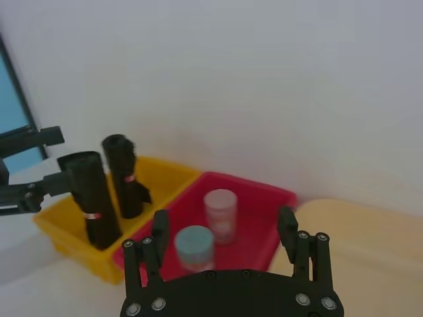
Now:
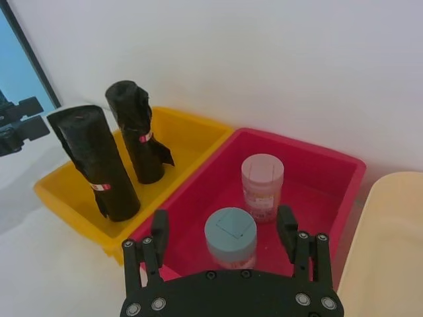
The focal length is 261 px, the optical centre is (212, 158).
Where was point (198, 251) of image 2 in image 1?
[170, 268]
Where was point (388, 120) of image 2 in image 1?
[306, 162]
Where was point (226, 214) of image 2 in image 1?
[191, 230]
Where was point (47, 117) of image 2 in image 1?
[57, 159]
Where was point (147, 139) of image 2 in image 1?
[131, 179]
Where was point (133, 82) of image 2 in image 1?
[123, 136]
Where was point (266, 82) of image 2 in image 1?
[223, 136]
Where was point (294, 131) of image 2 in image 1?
[246, 172]
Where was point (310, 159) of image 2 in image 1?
[259, 193]
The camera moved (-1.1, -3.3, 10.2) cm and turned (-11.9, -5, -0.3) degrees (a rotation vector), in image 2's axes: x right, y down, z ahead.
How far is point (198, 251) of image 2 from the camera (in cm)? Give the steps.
Match in image 1: (170, 268)
Lens distortion: small
With the camera's turn undone = (170, 268) rotated by (11.9, 5, 0.3) degrees = (195, 208)
Shift in y = 208 - 251 = -43 px
Pixels from centre = 208 - 158 = 50 px
Depth = (focal length * move down - pixels from centre * move ahead) / shift = (261 * (-3.3) - 50 * 10.2) / (-43) = (-861.3 - 510) / (-43) = -1371.3 / (-43) = 31.9 cm
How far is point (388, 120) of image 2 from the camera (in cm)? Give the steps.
Match in image 1: (306, 162)
Lens distortion: small
With the camera's turn undone = (306, 162) rotated by (11.9, 5, 0.3) degrees = (335, 107)
Shift in x = 335 - 388 = -53 px
Pixels from centre = 335 - 212 = 123 px
Depth = (focal length * move right - pixels from centre * move ahead) / shift = (261 * (-1.1) - 123 * 10.2) / (-53) = (-287.1 - 1254.6) / (-53) = -1541.7 / (-53) = 29.1 cm
